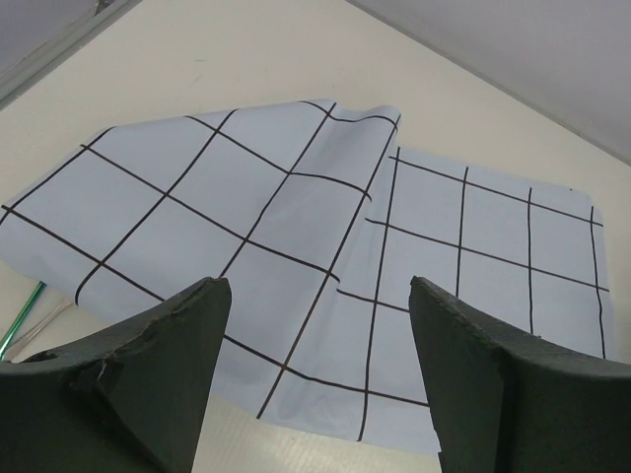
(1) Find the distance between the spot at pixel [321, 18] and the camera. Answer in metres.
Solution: approximately 0.494 metres
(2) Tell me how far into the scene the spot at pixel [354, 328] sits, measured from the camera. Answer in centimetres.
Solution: approximately 35.2 centimetres
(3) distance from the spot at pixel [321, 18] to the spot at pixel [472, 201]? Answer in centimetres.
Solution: approximately 30.1 centimetres
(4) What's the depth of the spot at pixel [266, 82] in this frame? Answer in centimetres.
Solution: approximately 43.7 centimetres
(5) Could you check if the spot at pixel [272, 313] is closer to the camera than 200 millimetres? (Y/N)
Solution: N
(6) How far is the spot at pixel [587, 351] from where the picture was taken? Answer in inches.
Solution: approximately 15.4 inches
